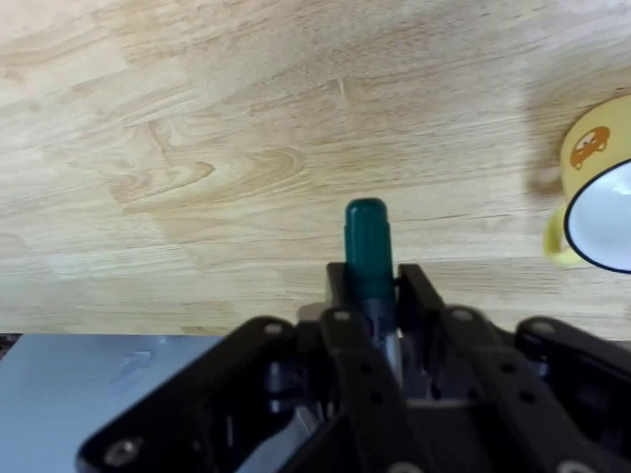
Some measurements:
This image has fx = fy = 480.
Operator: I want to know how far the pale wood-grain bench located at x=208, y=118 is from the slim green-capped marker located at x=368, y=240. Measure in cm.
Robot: About 31.3 cm apart.
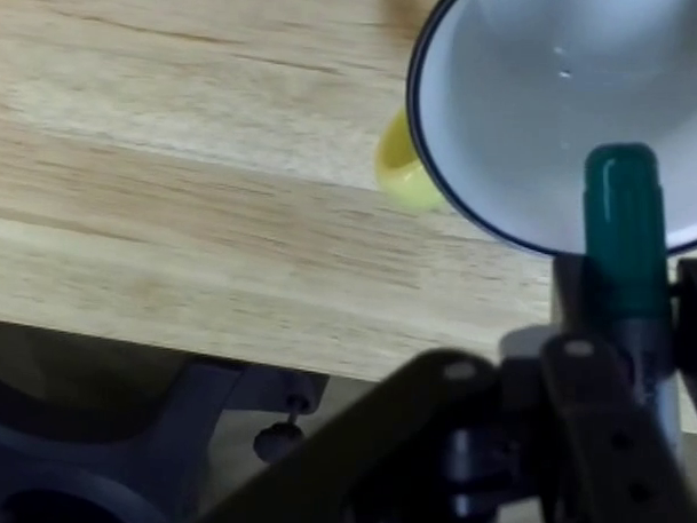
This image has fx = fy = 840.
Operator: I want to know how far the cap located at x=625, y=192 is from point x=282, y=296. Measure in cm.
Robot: About 24.4 cm apart.
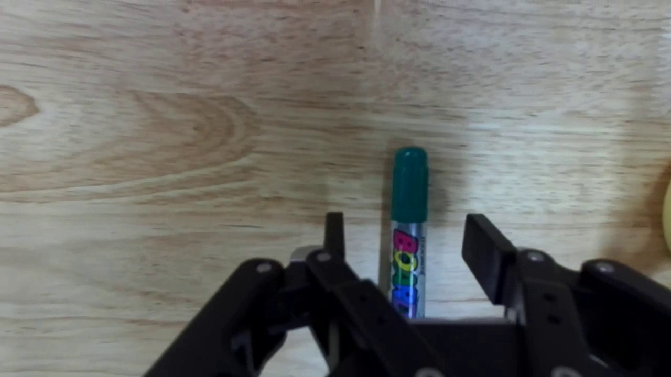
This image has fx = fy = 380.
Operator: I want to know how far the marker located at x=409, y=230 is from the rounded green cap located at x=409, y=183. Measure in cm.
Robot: About 2.1 cm apart.
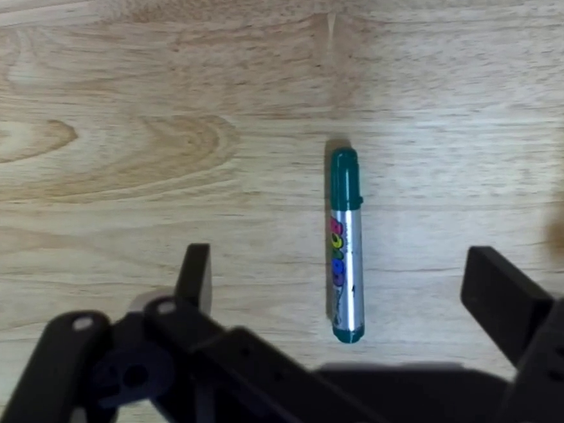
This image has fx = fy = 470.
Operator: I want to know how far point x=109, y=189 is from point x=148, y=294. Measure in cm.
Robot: About 7.2 cm apart.
